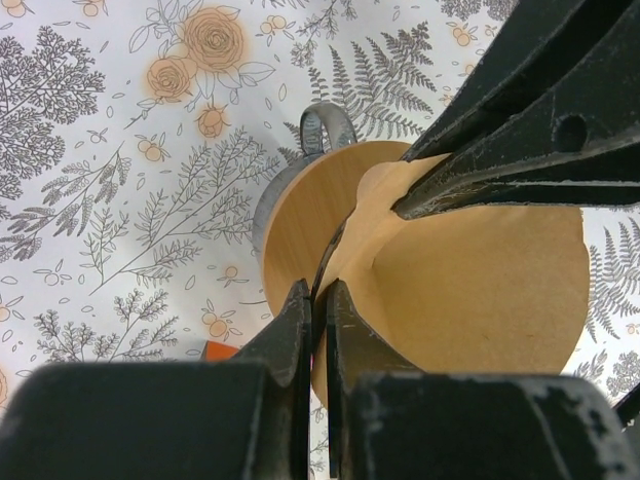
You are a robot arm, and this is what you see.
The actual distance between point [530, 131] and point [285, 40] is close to 9.6 in.
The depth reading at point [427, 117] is 12.6 in.
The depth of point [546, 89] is 3.7 in.
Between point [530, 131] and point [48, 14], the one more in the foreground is point [530, 131].
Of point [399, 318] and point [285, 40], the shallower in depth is point [399, 318].
